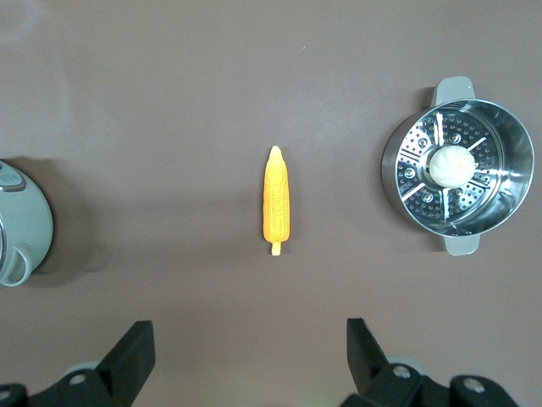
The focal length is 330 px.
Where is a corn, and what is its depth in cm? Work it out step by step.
Position in the image: (275, 181)
Edge pixels: (276, 146), (276, 255)
Apparent size = 255 − 146 = 109 px
Physical size ≈ 20.7 cm
Distance = focal length × physical size / apparent size = 330 × 20.7 / 109 = 62.7 cm
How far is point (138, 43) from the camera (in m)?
0.60
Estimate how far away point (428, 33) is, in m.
0.59
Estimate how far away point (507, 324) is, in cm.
67.0
